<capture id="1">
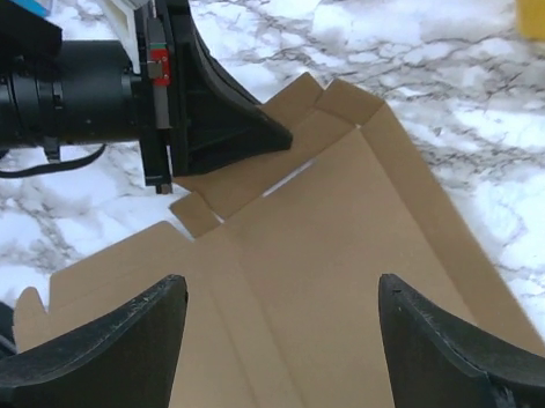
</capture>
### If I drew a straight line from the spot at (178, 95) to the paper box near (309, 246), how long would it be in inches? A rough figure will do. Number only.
6

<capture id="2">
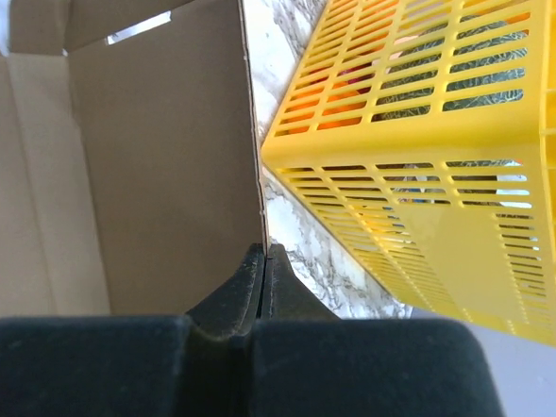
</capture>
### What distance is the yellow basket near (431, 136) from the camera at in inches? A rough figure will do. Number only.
8

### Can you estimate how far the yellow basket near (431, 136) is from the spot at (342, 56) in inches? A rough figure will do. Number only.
6

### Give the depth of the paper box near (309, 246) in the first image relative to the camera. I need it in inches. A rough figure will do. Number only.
13

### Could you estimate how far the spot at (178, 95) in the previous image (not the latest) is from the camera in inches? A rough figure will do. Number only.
10

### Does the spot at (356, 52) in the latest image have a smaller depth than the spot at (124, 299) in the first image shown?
Yes

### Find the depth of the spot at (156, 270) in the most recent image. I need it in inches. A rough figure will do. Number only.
8

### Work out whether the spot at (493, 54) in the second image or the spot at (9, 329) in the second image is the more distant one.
spot at (493, 54) in the second image

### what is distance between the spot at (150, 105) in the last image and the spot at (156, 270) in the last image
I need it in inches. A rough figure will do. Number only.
3

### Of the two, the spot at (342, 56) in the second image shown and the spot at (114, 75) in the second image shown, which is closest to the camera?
spot at (114, 75) in the second image shown

